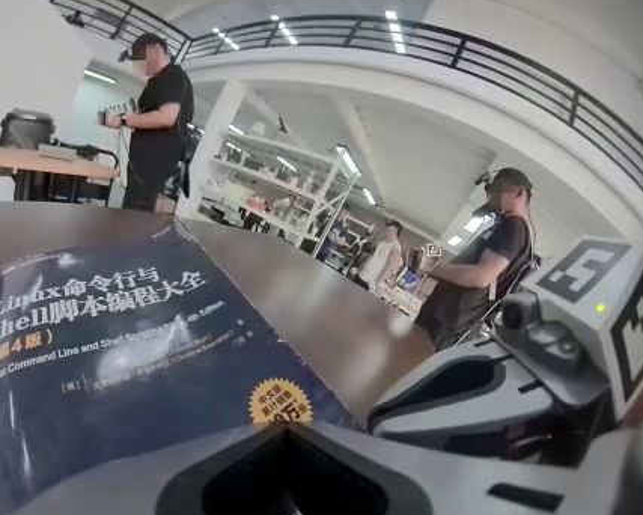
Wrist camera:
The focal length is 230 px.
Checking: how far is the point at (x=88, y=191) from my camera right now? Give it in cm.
Looks like 137.1 centimeters.
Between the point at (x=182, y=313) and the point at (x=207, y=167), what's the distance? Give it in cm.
I get 341.4 centimeters.
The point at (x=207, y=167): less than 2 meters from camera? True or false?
False.
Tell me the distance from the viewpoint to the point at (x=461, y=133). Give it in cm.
It's about 199.1 centimeters away.
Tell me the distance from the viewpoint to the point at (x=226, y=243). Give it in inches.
It's 22.4 inches away.
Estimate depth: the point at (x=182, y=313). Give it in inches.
The depth is 5.2 inches.
